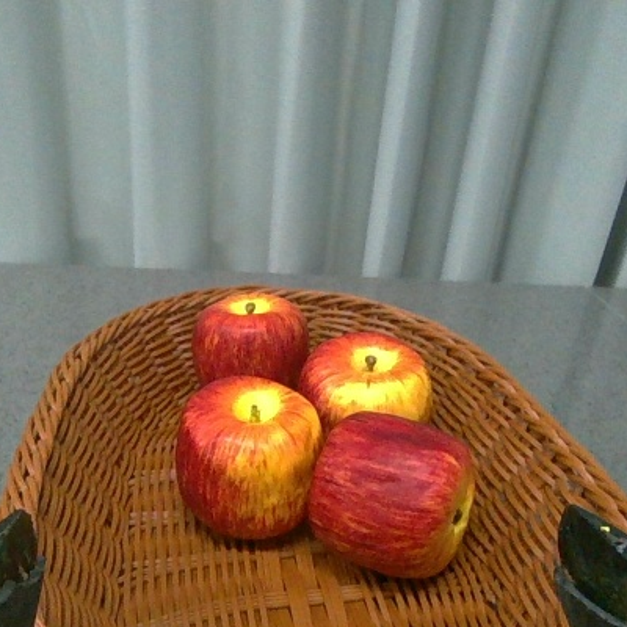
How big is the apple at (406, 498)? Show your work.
True span ≈ 6.6 cm
Opposite edges: (314, 475), (469, 515)
Span in the image = √((469 − 314)² + (515 − 475)²) = 160 px
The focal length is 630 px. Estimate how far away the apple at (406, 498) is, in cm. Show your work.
Depth = focal length × true span / span in the image = 630 × 6.6 / 160 = 26.0 cm
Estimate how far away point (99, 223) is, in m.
0.677
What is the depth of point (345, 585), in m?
0.270
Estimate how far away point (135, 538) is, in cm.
29.3
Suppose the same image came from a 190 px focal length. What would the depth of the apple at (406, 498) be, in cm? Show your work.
Depth = focal length × true span / span in the image = 190 × 6.6 / 160 = 7.8 cm
